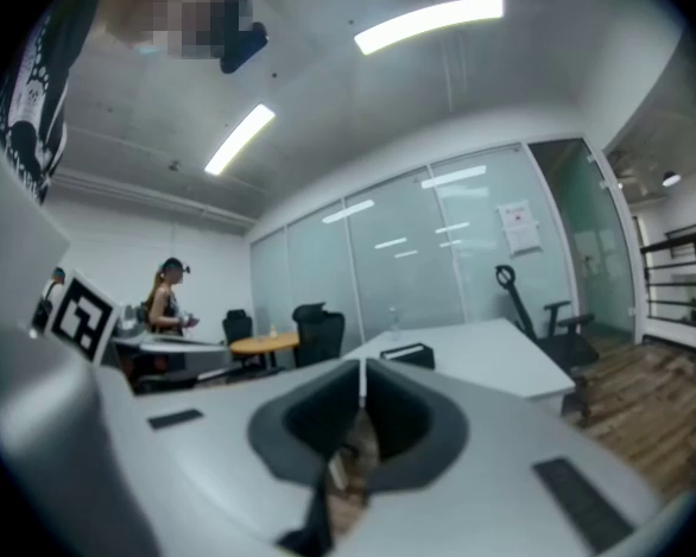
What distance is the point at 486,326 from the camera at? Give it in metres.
1.00
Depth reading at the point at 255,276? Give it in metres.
3.18
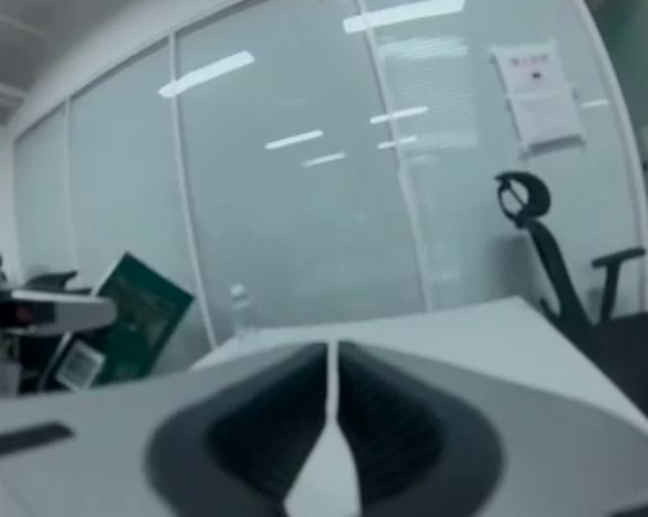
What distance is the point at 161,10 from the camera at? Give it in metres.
1.31
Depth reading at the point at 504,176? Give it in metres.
0.80
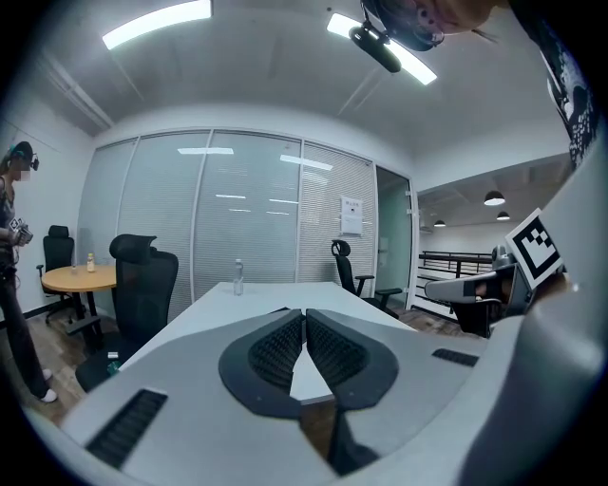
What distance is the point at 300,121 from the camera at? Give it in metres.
1.58
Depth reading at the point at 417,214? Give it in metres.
2.12
